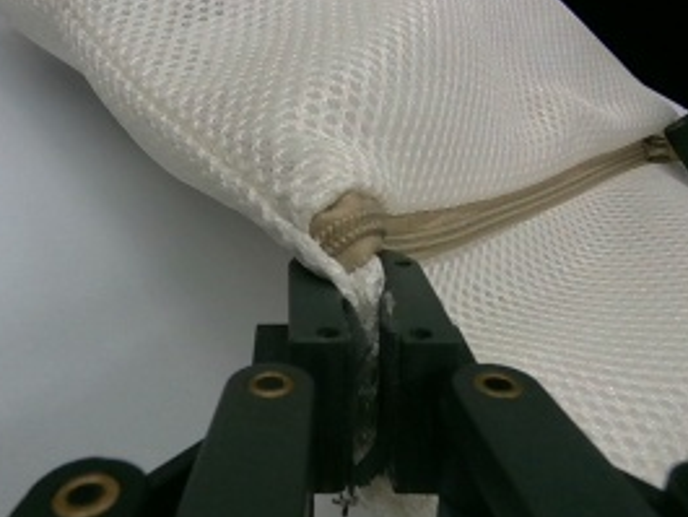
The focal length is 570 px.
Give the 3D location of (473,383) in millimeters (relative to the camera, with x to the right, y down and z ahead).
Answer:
(16, 16, 72)

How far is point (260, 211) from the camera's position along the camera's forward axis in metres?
0.107

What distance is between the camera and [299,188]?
108mm

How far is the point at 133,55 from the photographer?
134mm

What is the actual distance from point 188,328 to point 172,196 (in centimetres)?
6.0

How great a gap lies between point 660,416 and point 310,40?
0.127 m

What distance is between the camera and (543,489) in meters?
0.054

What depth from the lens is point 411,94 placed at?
0.166 m

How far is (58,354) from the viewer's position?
0.468 feet

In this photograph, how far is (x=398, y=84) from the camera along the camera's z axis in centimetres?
16.2

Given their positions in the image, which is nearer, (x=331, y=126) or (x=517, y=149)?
(x=331, y=126)

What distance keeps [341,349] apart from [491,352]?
0.256 feet

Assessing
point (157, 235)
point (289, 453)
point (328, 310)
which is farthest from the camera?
point (157, 235)

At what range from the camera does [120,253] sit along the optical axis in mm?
172

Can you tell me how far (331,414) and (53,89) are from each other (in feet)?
0.662

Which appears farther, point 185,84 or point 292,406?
point 185,84

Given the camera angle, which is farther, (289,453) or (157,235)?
(157,235)

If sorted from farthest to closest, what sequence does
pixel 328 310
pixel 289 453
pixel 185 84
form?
pixel 185 84
pixel 328 310
pixel 289 453

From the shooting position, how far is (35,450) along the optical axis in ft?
0.408

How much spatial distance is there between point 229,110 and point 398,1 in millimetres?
82

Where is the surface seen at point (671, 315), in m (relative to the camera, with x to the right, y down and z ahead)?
(0.100, 0.018, 0.180)

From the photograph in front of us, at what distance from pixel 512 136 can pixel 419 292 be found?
13.1cm

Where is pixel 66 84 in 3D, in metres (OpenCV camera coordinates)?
(-0.115, -0.072, 0.224)
